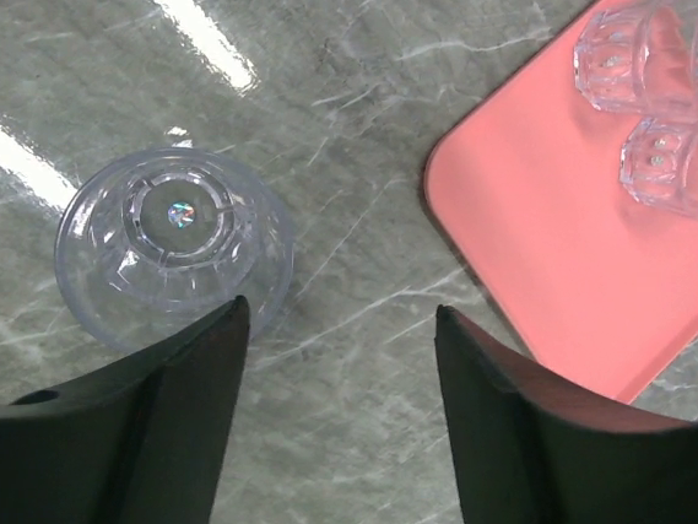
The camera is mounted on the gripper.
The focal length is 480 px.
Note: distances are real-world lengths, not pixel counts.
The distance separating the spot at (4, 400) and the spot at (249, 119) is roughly 0.199 m.
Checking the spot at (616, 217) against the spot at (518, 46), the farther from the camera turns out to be the spot at (616, 217).
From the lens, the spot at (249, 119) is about 0.258 m away.
